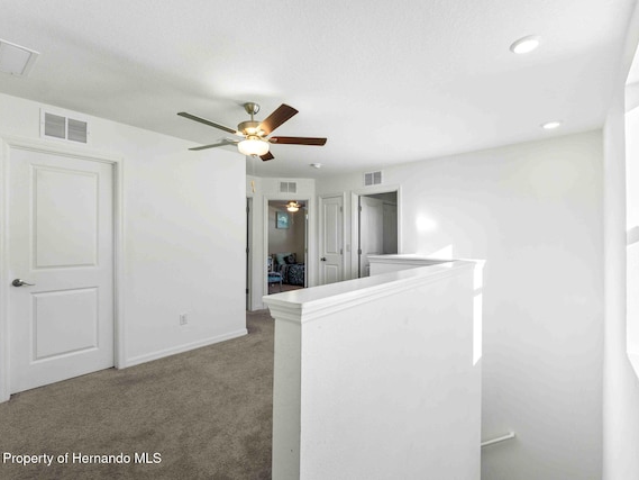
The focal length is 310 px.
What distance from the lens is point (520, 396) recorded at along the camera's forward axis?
3687 millimetres

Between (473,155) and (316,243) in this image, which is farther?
(316,243)

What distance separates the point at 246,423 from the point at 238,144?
210 cm

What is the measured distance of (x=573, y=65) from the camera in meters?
2.11

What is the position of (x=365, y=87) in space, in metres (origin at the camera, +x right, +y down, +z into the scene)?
(0.35, -1.17, 2.38)

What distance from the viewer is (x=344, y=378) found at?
1.23 meters

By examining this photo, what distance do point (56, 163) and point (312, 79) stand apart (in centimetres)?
242

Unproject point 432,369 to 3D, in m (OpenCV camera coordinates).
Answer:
(0.71, 0.81, 1.94)

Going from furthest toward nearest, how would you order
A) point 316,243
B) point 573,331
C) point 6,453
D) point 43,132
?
point 316,243
point 573,331
point 43,132
point 6,453

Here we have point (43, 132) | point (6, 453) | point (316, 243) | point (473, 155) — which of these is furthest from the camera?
point (316, 243)

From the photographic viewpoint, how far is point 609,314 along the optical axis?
2724 mm

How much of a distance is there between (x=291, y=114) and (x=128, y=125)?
201 centimetres

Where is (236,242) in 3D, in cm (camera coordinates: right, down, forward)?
(-111, 3, 414)

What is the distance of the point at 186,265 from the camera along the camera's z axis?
3.63 m

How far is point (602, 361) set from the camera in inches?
128

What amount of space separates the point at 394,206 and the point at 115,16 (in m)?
5.61

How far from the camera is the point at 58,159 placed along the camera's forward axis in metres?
2.79

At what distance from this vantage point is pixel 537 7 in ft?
5.09

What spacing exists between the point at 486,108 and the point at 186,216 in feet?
10.8

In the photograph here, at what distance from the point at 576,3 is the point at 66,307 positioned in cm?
421

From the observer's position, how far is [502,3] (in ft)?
5.03

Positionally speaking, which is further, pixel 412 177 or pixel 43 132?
pixel 412 177

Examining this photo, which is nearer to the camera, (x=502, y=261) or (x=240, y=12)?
(x=240, y=12)
